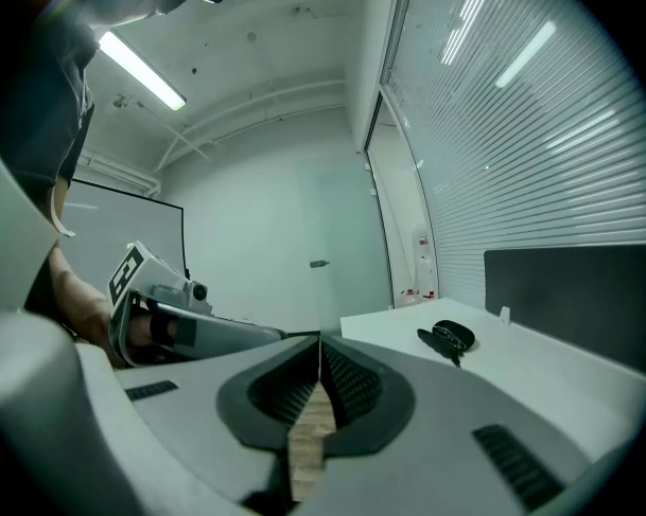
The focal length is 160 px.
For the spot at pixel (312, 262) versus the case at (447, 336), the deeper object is the spot at pixel (312, 262).
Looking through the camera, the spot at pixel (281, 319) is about 1.8 m away.
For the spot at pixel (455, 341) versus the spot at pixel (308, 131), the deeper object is the spot at pixel (308, 131).
